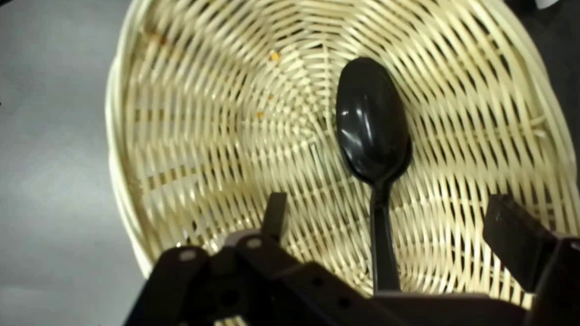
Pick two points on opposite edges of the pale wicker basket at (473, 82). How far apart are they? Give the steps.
True span ≈ 16.8 cm
Edges: (110, 147), (572, 147)
Span in pixels = 572 - 110 = 462 px
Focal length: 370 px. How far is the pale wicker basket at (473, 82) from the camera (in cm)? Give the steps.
Distance from the camera = focal length · true span / span in pixels = 370 · 16.8 / 462 = 13.5 cm
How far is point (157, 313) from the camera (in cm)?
8.4
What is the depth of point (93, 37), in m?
0.971
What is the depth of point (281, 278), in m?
0.091
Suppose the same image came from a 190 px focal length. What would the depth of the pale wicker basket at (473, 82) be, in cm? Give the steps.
Distance from the camera = focal length · true span / span in pixels = 190 · 16.8 / 462 = 6.9 cm
